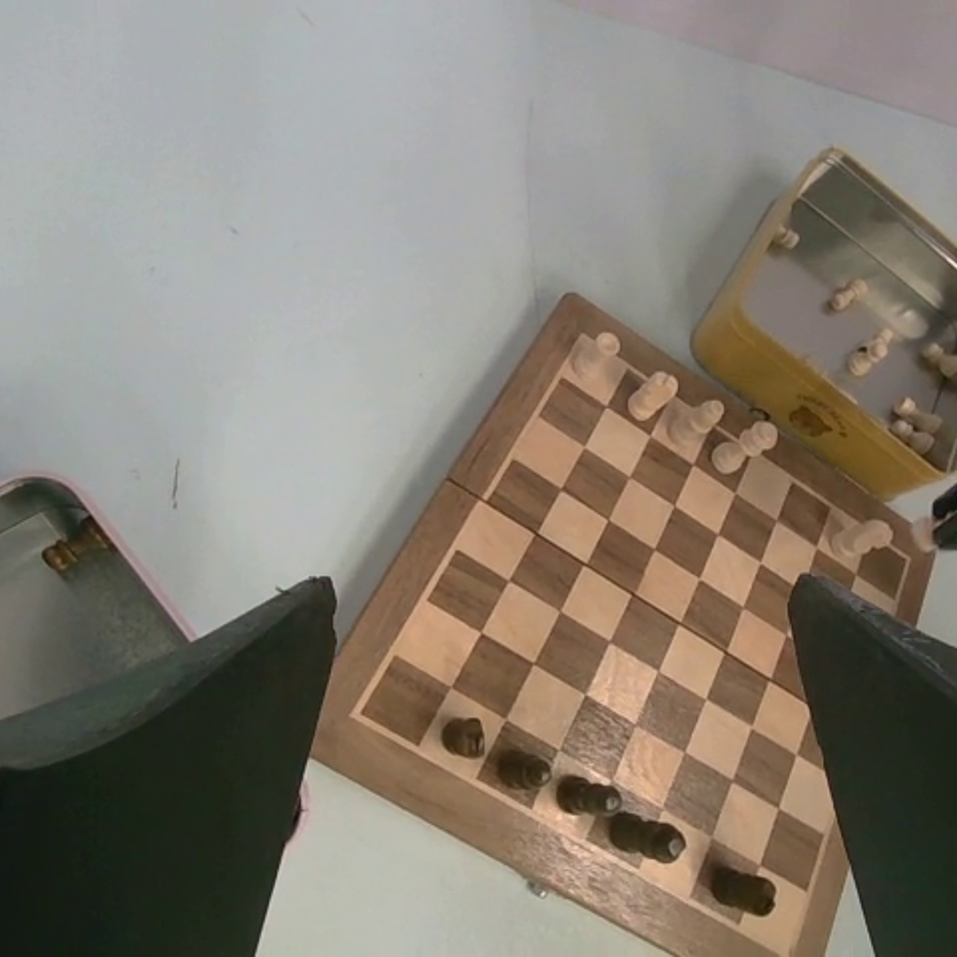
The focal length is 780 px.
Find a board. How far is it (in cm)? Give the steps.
Position in the image: (585, 593)
Edges: (536, 882), (786, 438)
Size in pixels = √((786 − 536)² + (882 − 438)²) = 510 px
Actual size ≈ 28.5 cm
Depth = focal length × actual size ÷ size in pixels = 780 × 28.5 ÷ 510 = 43.6 cm
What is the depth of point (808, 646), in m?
0.137
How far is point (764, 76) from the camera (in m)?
0.610
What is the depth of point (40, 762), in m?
0.067
